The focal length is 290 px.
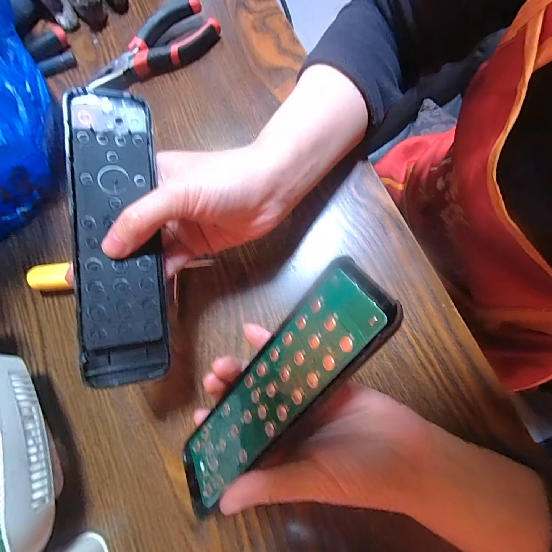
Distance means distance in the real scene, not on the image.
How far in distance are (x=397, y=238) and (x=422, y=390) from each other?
0.401ft

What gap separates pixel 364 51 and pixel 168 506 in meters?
0.36

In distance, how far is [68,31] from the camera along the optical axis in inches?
12.61

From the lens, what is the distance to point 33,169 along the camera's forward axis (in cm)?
25.5

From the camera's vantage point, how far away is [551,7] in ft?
0.45

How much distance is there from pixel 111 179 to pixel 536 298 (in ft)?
1.04

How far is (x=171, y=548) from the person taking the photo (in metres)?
0.20

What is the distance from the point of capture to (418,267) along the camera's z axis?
0.24 meters

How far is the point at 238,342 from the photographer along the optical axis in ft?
0.77

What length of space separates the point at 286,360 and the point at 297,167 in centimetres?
11.7

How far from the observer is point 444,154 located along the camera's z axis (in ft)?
1.20

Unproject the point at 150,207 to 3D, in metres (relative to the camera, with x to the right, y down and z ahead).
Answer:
(-0.065, -0.036, 0.150)

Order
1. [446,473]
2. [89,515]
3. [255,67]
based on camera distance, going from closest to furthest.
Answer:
[446,473], [89,515], [255,67]

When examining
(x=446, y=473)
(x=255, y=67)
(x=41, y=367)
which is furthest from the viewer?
(x=255, y=67)

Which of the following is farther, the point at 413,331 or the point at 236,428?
the point at 413,331

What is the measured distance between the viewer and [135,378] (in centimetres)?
15.8

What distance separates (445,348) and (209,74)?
34.2cm

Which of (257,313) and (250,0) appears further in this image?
(250,0)

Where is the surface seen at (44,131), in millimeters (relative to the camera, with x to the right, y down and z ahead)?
(-206, -128, 255)

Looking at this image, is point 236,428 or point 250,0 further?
point 250,0

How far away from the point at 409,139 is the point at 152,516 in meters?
0.54

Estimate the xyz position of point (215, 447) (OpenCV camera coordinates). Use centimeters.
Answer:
(-3.5, 10.0, 16.7)

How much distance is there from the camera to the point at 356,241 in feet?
0.81
